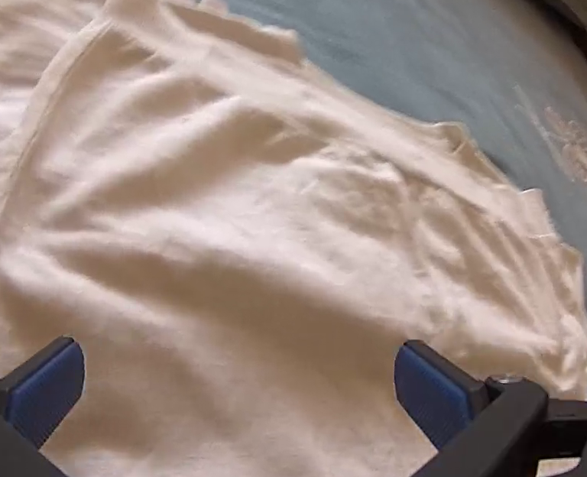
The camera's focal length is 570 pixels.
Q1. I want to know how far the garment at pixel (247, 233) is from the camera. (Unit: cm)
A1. about 23.3 centimeters

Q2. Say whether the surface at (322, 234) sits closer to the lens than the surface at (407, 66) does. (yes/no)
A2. yes

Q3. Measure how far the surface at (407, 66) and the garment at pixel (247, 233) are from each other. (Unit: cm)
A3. about 28.7 centimeters

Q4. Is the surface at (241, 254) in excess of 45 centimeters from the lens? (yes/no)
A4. no

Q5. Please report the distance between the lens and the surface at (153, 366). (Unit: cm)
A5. about 18.6 centimeters

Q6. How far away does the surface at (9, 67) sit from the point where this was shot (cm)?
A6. about 20.3 centimeters

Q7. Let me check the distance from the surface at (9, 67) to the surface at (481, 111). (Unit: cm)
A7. about 42.3 centimeters

